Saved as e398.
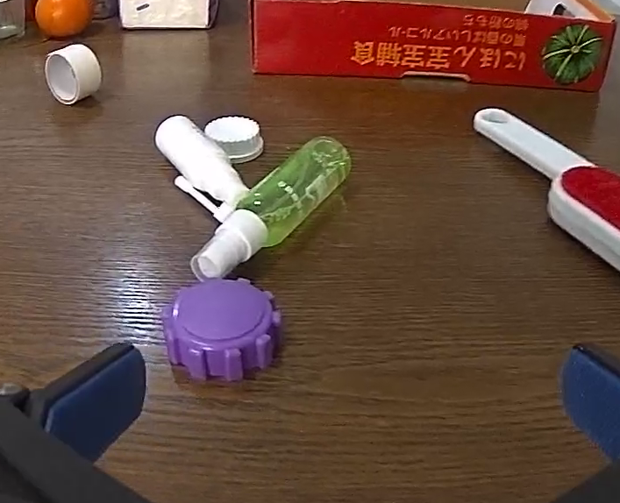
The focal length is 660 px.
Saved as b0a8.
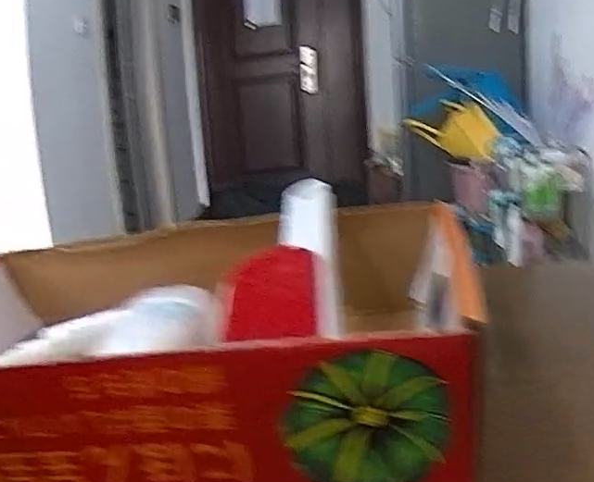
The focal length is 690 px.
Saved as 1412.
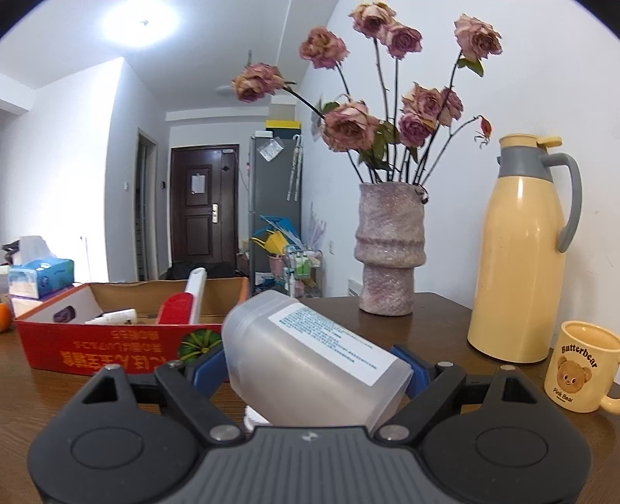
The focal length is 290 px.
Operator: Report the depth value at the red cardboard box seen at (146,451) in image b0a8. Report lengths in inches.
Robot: The camera sees the red cardboard box seen at (146,451) in image b0a8 at a depth of 9.8 inches.
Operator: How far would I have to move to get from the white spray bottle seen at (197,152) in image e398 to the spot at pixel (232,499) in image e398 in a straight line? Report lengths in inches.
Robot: The distance of the white spray bottle seen at (197,152) in image e398 from the spot at pixel (232,499) in image e398 is about 8.9 inches.
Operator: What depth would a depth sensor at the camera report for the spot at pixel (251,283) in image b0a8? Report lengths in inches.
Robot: The picture puts the spot at pixel (251,283) in image b0a8 at a depth of 13.2 inches.
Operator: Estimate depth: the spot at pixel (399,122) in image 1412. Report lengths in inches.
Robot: As far as I can tell, the spot at pixel (399,122) in image 1412 is 14.7 inches from the camera.
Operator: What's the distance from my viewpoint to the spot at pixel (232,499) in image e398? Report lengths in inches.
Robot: In camera coordinates, the spot at pixel (232,499) in image e398 has a depth of 9.2 inches.
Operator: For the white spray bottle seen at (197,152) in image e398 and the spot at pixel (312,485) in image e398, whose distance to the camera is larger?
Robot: For the white spray bottle seen at (197,152) in image e398 versus the spot at pixel (312,485) in image e398, the deeper object is the white spray bottle seen at (197,152) in image e398.
